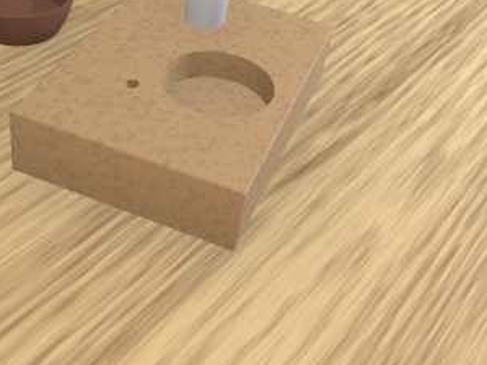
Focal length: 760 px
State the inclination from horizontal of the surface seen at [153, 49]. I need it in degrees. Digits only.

0

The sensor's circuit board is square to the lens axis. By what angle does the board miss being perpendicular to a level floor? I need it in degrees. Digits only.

41

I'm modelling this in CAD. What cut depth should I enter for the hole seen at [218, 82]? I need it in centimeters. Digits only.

1.2

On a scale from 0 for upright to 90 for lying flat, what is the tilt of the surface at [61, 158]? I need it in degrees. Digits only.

0

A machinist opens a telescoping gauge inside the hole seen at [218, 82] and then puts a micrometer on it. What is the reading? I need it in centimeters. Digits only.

4.2

